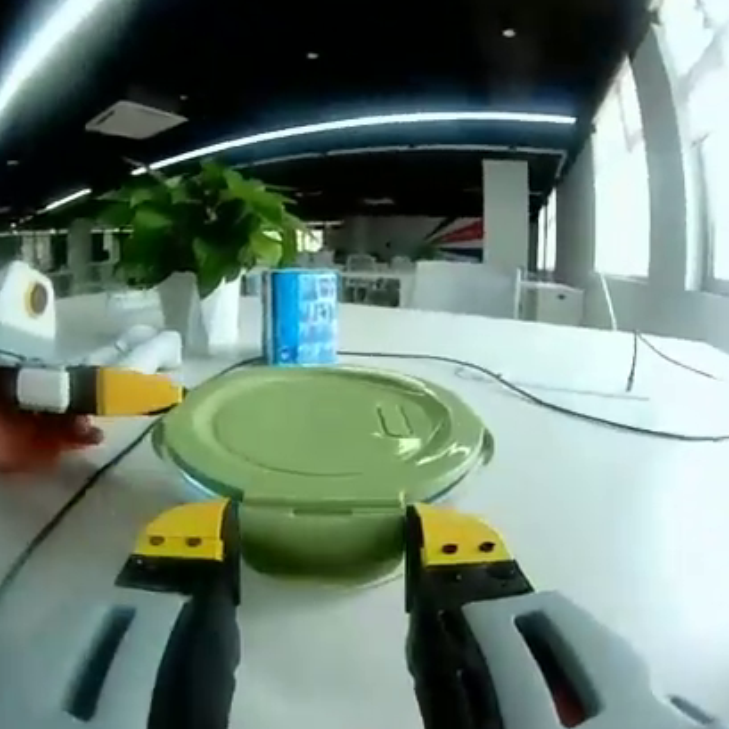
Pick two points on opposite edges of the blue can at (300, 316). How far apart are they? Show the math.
Physical size ≈ 10.4 cm
Endpoints: (264, 316), (337, 316)
Apparent size = 337 - 264 = 73 px
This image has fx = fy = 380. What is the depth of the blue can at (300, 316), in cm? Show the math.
Depth = focal length · physical size / apparent size = 380 · 10.4 / 73 = 54.1 cm
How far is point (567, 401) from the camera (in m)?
0.392
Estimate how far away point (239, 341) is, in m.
0.675
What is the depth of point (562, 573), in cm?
14.4
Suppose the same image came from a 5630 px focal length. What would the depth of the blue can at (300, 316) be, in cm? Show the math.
Depth = focal length · physical size / apparent size = 5630 · 10.4 / 73 = 802.1 cm
